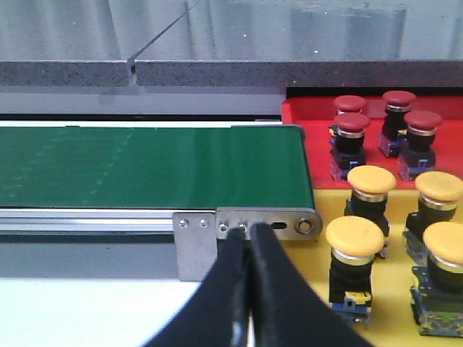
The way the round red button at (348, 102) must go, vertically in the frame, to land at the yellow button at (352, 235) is down.
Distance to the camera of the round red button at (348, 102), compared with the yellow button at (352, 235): farther.
